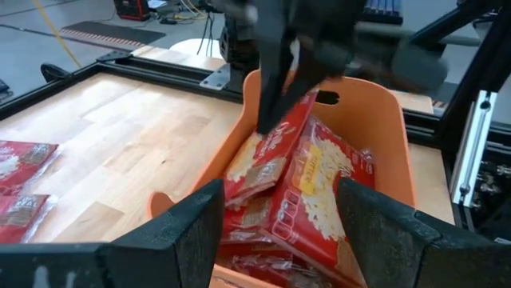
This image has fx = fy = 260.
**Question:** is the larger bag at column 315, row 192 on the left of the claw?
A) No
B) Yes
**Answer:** A

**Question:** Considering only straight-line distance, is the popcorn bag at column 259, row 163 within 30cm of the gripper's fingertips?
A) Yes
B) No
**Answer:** A

